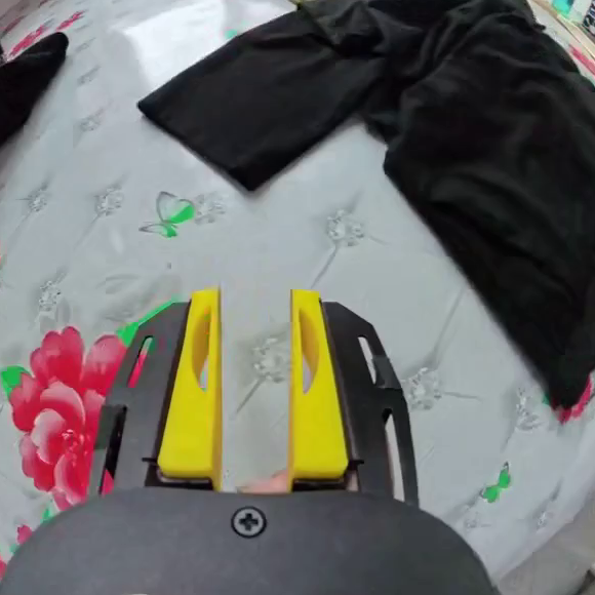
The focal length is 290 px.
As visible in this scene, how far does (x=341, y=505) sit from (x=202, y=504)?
0.03 metres

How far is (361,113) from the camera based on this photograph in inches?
11.50

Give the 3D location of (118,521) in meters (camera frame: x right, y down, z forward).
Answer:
(-0.031, 0.043, 0.037)

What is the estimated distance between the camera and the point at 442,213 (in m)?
0.26

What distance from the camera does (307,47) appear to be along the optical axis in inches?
12.10

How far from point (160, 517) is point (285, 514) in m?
0.02

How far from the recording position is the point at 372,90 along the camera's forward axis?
28.6cm

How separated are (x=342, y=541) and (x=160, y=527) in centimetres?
3.3

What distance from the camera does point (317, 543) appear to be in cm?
4.1

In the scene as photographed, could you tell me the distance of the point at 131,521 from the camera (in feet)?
0.12

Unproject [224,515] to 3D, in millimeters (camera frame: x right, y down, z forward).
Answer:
(-12, 40, 43)

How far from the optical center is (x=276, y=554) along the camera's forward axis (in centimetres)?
3.9

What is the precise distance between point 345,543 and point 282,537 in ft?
0.04

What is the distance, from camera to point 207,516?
0.04 m

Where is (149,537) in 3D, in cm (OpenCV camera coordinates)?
(-2.4, 4.4, 3.6)

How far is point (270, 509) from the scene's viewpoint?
4.5 cm
